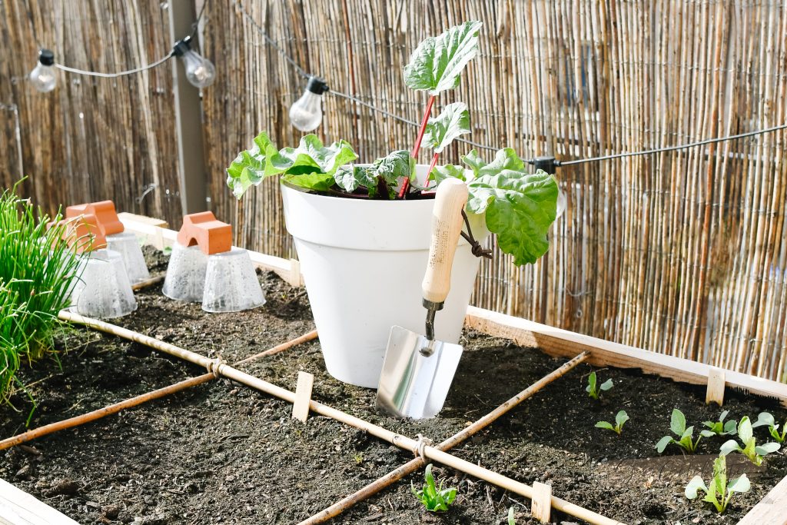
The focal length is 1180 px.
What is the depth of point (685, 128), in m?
1.664
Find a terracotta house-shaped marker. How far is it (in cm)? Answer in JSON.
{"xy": [100, 216], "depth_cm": 167.7}
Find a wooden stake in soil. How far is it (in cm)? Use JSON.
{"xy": [302, 396], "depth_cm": 131.7}
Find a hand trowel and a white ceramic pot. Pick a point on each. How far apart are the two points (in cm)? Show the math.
Hand trowel: pixel (426, 353), depth ≈ 133.1 cm
White ceramic pot: pixel (370, 274), depth ≈ 134.7 cm
Gap across the image ≈ 10.9 cm
Depth gap = 134.7 − 133.1 = 1.6 cm
Distance = √(gap across the image² + depth gap²) = √(10.9² + 1.6²) = 11.0 cm
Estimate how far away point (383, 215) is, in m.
1.315
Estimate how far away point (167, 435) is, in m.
1.297
